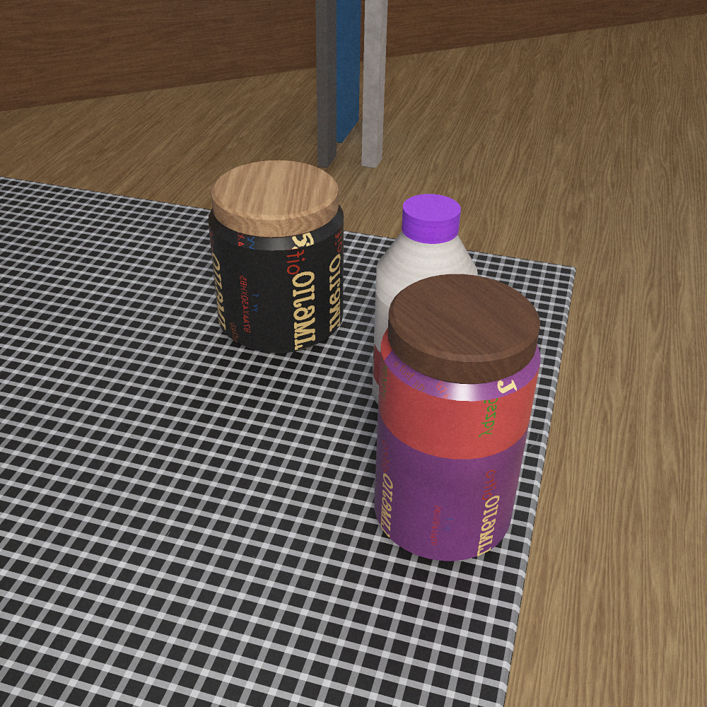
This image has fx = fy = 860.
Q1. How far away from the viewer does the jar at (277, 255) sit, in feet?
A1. 1.6 ft.

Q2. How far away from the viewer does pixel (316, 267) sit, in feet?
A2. 1.7 ft.

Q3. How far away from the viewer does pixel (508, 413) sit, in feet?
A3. 1.2 ft.

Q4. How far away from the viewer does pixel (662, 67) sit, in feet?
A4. 11.0 ft.

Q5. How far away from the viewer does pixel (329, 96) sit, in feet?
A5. 8.2 ft.

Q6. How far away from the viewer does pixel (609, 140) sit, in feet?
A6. 9.2 ft.

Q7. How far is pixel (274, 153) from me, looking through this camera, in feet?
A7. 8.8 ft.

